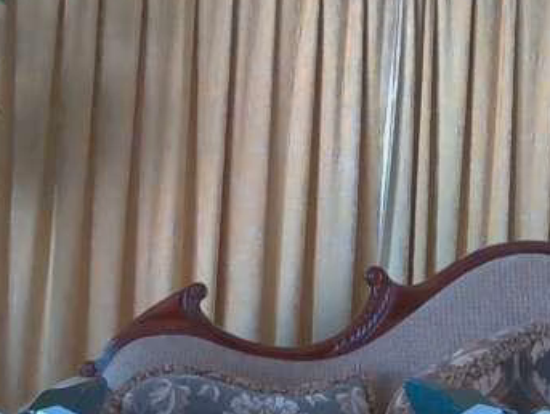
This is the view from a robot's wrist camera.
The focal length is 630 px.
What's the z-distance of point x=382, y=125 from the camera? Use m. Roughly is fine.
2.5
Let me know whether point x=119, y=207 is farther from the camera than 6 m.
No
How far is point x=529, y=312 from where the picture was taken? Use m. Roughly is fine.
1.9
